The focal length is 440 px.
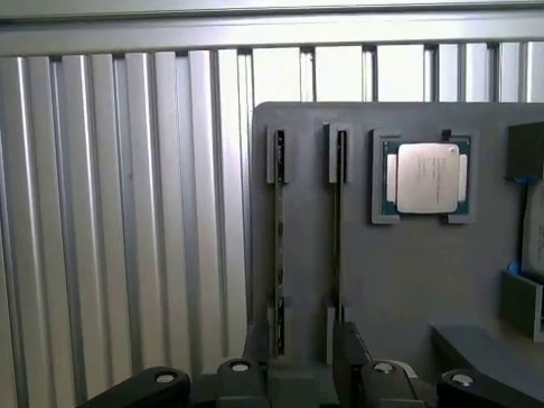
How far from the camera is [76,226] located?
0.29 meters

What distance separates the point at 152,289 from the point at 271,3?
0.654 ft

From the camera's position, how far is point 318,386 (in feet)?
0.93

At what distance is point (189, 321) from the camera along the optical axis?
0.29 meters

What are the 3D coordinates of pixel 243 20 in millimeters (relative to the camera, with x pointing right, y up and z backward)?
(-18, 117, -281)

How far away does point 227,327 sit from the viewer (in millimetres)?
293

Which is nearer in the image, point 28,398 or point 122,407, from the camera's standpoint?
point 122,407

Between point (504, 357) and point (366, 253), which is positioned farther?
point (366, 253)

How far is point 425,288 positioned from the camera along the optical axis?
28.6cm

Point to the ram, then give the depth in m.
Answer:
[337, 238], 0.274 m

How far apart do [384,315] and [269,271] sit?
0.08 metres

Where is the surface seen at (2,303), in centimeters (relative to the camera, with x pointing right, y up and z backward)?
(-18.0, -6.6, -28.9)

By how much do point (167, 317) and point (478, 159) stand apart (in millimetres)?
226

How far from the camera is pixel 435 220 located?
28.3cm

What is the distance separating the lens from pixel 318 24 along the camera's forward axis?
281 mm

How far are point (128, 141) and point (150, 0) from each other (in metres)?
0.09

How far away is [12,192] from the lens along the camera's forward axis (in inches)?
11.18

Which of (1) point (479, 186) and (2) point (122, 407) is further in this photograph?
(1) point (479, 186)
